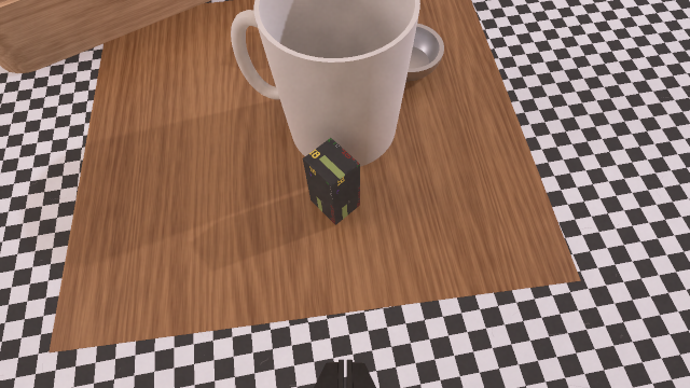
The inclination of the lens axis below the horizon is 61°.
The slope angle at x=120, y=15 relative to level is 90°.
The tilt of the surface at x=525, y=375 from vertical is 90°.
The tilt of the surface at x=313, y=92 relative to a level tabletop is 87°.
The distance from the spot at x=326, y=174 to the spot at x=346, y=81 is 0.059 metres.
